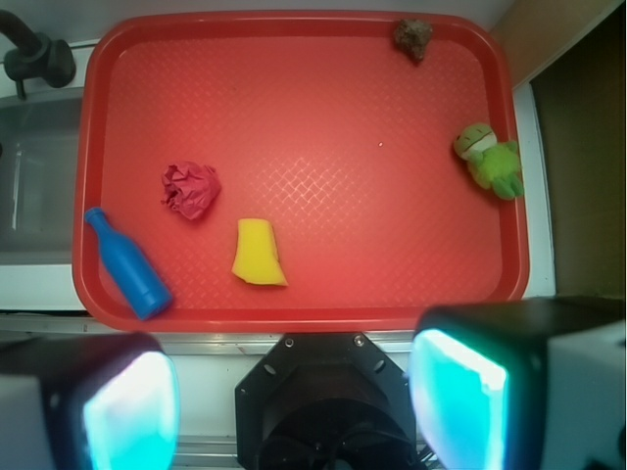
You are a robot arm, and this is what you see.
(1) At which pixel can you see an orange-red tray, and how far away, in metres?
Solution: <323, 117>, 0.302 m
(2) So how far away from us is the grey faucet in this picture?
Solution: Close to 0.278 m.
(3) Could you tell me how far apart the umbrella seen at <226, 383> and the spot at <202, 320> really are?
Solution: I can't find the umbrella in this picture.
(4) At which pixel can you see the green plush toy, and how far away, in metres?
Solution: <490, 160>, 0.276 m
(5) what's the real distance the spot at <528, 261> to the spot at <250, 314>
Solution: Straight line: 0.252 m.
